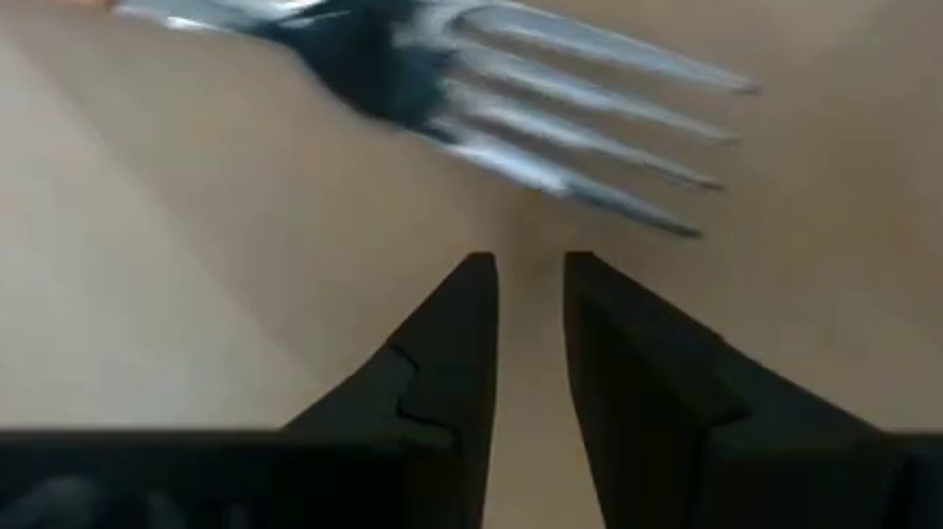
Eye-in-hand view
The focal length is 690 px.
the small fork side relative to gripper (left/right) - Left
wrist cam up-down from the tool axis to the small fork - 1.4 inches up
